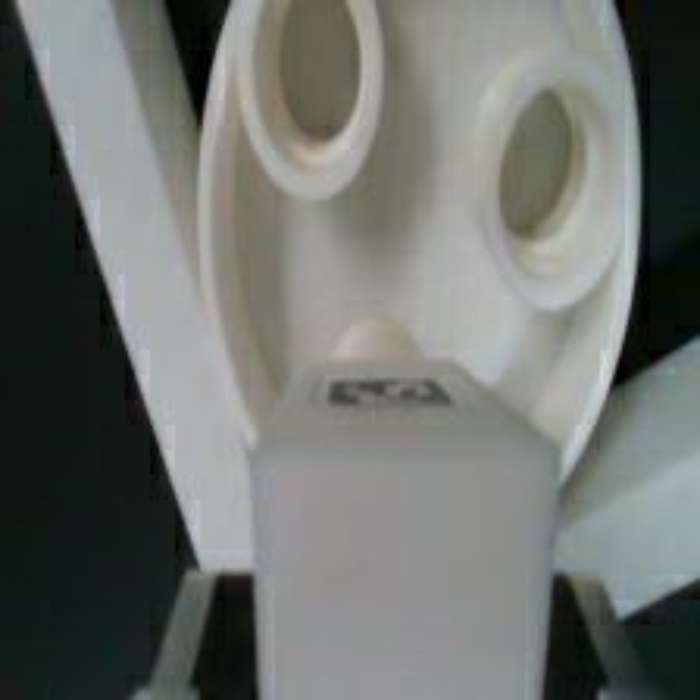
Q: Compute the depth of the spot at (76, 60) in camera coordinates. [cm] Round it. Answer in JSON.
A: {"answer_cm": 11}
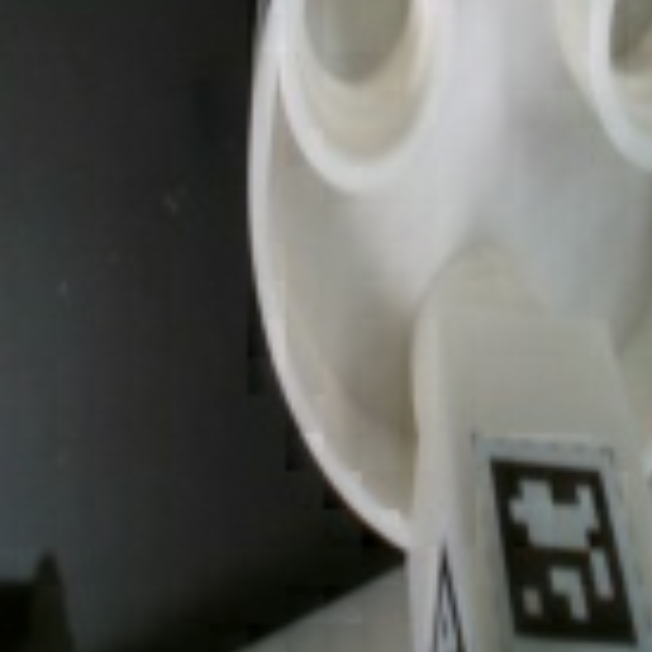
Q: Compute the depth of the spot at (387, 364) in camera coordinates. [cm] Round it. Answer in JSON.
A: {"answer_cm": 17}
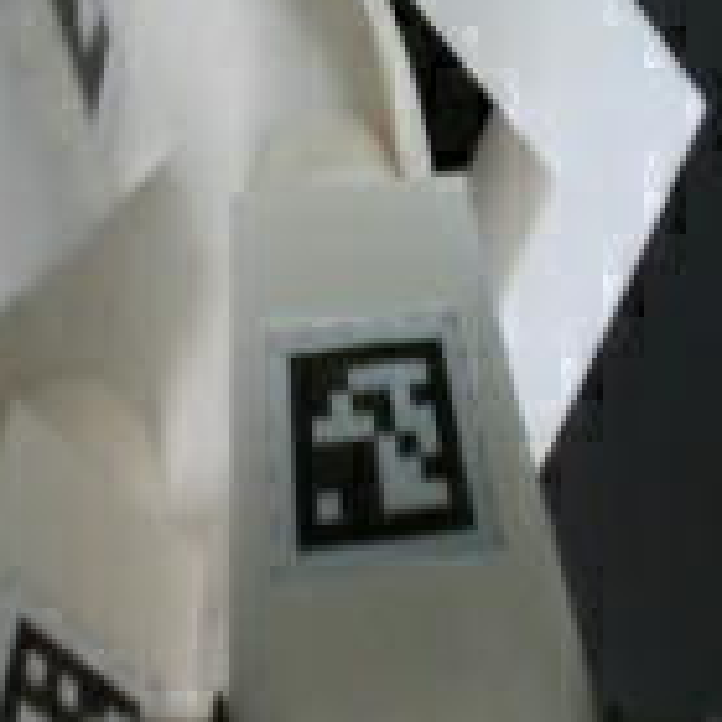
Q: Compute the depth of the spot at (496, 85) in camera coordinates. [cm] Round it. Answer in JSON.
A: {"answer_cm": 14}
